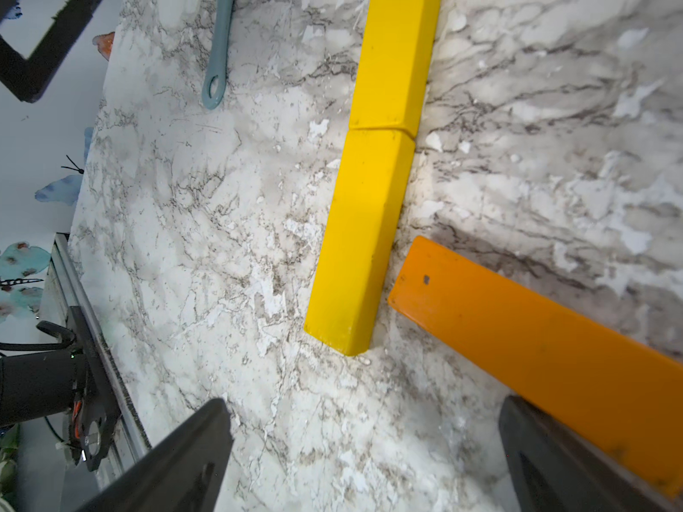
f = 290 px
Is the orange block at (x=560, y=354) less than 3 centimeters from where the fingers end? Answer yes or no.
No.
